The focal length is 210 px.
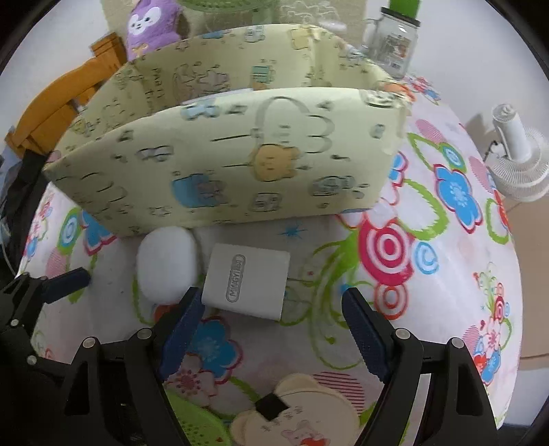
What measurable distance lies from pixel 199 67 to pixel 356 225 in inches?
7.96

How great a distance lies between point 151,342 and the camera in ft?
0.209

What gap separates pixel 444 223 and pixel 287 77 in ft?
0.684

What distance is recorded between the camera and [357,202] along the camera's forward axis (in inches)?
4.98

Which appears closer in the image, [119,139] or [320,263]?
[119,139]

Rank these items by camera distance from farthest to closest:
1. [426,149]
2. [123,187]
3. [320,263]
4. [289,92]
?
[426,149] → [320,263] → [123,187] → [289,92]

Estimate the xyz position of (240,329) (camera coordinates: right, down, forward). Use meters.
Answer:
(-0.021, 0.061, 0.125)

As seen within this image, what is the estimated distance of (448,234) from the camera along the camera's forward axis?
0.475 ft

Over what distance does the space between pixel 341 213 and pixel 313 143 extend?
86 mm

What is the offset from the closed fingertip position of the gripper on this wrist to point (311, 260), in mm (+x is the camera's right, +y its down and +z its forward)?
(25, -19, 12)

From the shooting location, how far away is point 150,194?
0.099 metres

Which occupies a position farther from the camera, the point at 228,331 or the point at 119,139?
the point at 228,331

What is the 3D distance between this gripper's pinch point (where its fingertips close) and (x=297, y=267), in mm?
24

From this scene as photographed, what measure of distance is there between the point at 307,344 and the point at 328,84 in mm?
192

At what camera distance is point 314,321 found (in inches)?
4.95

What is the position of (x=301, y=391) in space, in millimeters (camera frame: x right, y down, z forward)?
(17, 94, 101)

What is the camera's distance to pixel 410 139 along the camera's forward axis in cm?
19.1

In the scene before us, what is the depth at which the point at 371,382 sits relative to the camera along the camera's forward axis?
107 millimetres

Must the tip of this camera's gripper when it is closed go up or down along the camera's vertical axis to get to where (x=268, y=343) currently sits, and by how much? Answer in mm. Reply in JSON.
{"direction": "down", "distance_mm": 32}

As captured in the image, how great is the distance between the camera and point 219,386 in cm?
10.9

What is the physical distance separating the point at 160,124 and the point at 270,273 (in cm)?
8.8

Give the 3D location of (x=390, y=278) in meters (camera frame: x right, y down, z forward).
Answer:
(0.085, 0.032, 0.134)

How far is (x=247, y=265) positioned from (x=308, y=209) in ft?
0.169

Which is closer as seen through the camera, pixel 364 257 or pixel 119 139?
pixel 119 139

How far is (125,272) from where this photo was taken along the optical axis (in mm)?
140

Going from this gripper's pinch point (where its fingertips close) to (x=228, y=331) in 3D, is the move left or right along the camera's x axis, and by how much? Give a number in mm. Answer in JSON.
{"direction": "left", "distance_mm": 30}

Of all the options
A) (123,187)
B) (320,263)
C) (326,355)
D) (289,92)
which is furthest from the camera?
(320,263)
